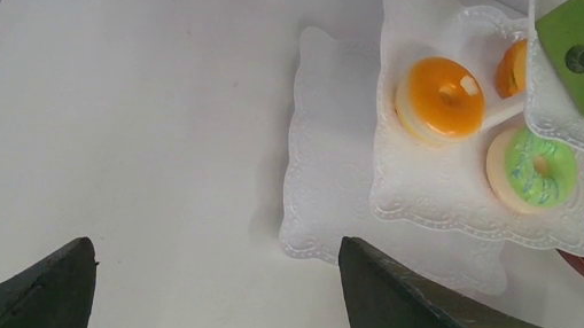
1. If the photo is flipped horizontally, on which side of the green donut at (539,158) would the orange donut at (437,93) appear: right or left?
right
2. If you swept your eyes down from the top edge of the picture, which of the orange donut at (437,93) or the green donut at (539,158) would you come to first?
the orange donut
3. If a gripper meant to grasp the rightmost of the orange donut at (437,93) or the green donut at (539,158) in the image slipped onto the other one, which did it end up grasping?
the orange donut
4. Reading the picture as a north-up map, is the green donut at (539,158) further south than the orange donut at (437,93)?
yes
